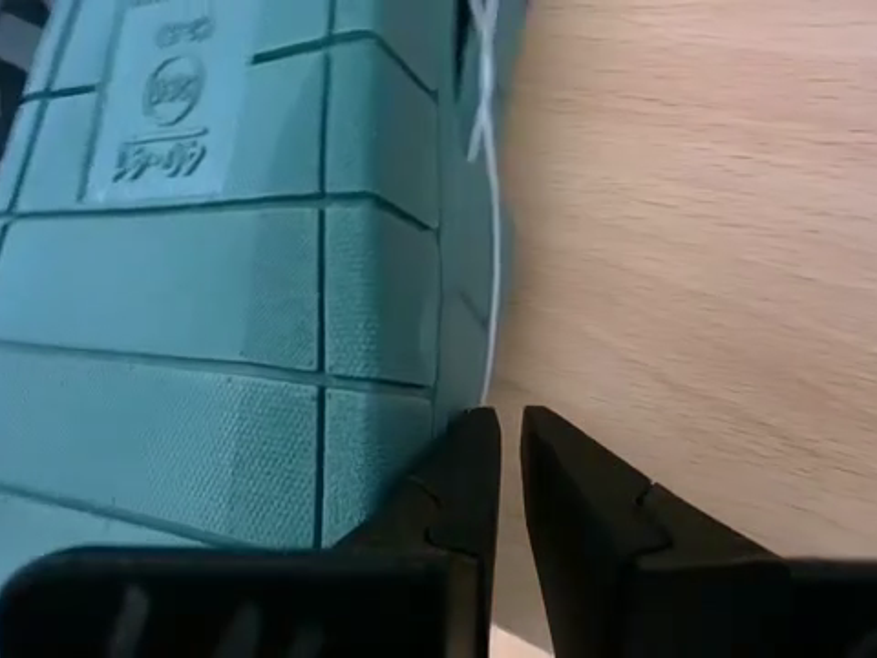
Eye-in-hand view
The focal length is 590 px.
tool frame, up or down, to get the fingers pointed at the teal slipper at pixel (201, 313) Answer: up
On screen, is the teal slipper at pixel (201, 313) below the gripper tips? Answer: no
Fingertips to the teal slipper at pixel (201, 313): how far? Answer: 6.0 centimeters
